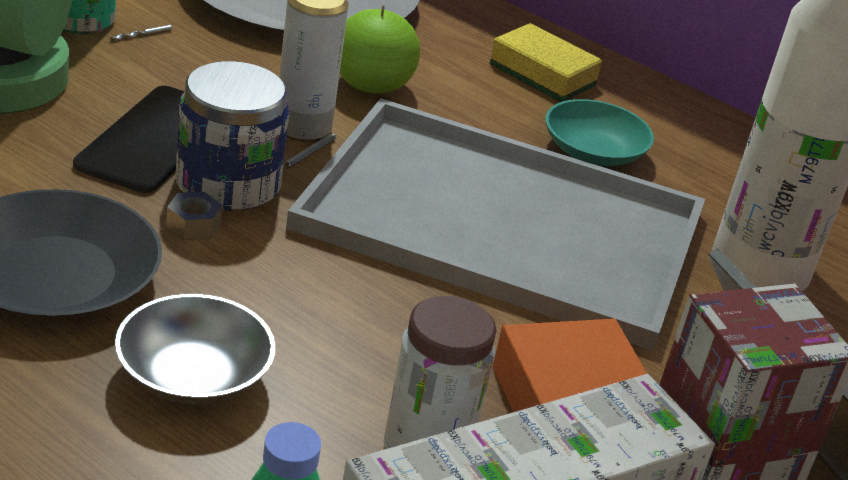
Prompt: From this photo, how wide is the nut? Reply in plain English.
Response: 1.7 inches

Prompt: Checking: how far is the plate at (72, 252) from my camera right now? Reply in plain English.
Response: Maybe 42.8 inches.

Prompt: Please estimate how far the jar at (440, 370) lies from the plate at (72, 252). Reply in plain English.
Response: Roughly 13.8 inches in a straight line.

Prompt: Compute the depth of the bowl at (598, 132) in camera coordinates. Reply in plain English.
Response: Estimated at 53.7 inches.

